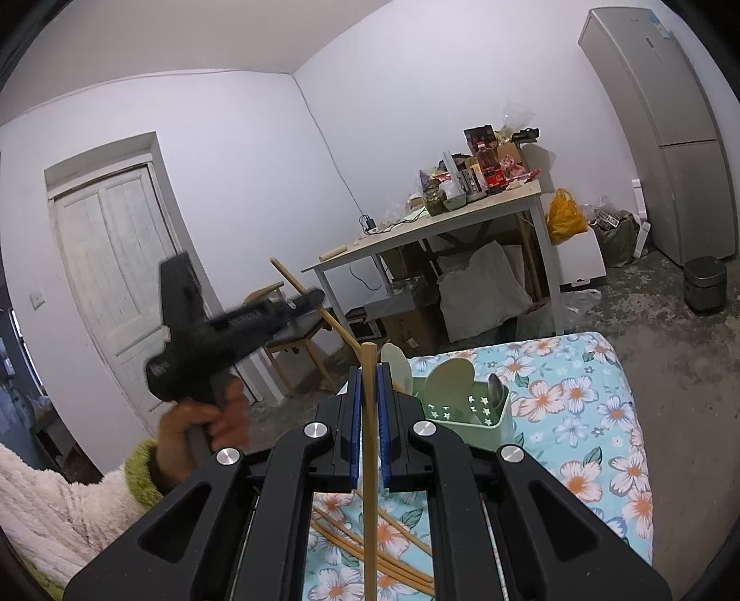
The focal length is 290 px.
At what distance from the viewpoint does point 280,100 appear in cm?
214.3

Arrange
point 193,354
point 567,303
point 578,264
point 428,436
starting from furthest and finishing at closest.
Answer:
1. point 578,264
2. point 567,303
3. point 193,354
4. point 428,436

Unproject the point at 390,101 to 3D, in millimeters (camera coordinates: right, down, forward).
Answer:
(204, -1759, 1996)

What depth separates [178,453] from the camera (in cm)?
17.5

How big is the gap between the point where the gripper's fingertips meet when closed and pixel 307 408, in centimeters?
159.0

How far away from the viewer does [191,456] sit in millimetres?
179

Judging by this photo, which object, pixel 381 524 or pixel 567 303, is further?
pixel 567 303

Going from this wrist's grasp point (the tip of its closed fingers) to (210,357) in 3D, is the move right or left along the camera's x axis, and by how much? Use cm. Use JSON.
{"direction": "left", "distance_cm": 11.6}

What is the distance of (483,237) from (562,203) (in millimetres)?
632

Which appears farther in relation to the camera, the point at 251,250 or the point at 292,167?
the point at 292,167

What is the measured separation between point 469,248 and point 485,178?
69.5 cm

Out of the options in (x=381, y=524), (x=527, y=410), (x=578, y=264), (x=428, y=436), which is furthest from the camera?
(x=578, y=264)

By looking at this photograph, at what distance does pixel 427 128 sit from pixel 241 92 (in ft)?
5.459

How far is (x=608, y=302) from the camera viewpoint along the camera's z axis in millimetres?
1145

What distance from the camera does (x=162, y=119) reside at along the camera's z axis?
129.0 centimetres

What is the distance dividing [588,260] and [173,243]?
8.735 ft

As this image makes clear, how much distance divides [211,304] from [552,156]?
259.7 centimetres

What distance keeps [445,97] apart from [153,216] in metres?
2.337

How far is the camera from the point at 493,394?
0.758ft

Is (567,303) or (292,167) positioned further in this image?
(292,167)

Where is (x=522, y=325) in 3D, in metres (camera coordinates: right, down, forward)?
(0.747, 0.096, 1.214)

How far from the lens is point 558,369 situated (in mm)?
361

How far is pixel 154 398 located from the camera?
1340 millimetres

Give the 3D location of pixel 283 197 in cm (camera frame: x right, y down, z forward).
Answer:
(-65.0, -84.5, 205.1)

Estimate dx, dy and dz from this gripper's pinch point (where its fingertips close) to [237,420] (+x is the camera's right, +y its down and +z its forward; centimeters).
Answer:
(-11.0, 6.0, 7.9)

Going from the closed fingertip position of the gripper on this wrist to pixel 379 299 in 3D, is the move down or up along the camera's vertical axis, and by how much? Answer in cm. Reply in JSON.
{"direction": "up", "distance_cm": 6.8}

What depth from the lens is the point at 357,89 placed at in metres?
2.077
